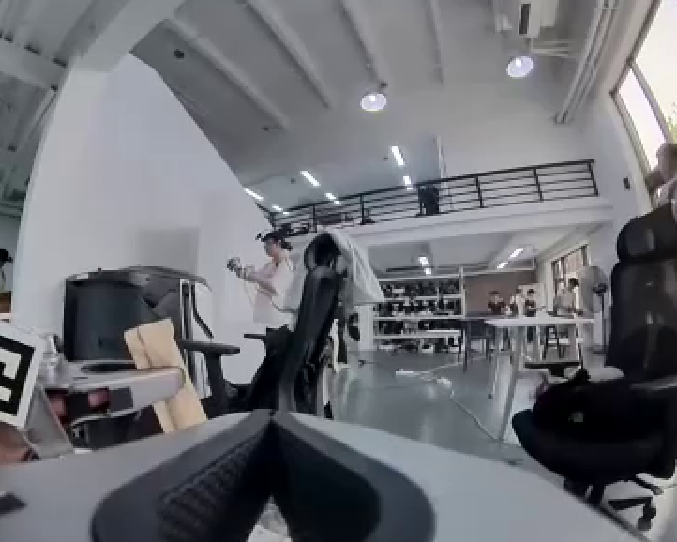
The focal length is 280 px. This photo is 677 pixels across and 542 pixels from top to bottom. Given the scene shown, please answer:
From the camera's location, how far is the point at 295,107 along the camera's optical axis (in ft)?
20.496

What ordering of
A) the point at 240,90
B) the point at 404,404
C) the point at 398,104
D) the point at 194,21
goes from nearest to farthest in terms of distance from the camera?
1. the point at 404,404
2. the point at 194,21
3. the point at 240,90
4. the point at 398,104

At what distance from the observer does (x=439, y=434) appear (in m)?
1.851

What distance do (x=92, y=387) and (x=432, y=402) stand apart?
2.898m

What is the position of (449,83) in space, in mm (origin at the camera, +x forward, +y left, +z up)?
(5499, -2548, 3986)

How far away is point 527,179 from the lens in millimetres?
4973

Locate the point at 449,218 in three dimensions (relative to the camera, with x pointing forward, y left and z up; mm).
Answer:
(5506, -2176, 1010)

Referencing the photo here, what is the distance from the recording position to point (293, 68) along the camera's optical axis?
17.227ft

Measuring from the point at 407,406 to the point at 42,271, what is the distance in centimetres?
290.5

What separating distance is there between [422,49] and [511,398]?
238.82 inches

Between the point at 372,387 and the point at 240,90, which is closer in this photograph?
the point at 372,387

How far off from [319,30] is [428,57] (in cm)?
223.0

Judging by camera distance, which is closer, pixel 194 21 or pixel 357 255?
pixel 357 255

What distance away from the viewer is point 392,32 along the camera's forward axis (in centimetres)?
448.9

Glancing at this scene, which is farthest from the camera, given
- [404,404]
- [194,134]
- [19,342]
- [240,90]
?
[240,90]

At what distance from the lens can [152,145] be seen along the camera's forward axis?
7.723ft

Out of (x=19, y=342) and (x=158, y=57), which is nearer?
(x=19, y=342)

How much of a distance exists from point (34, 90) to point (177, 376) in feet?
9.309

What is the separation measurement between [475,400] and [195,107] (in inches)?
290.09

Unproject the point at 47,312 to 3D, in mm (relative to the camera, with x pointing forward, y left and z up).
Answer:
(882, 1349, -201)

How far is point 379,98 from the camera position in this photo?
493.2 centimetres

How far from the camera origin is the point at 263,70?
516.1cm

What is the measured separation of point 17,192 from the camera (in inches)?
80.60
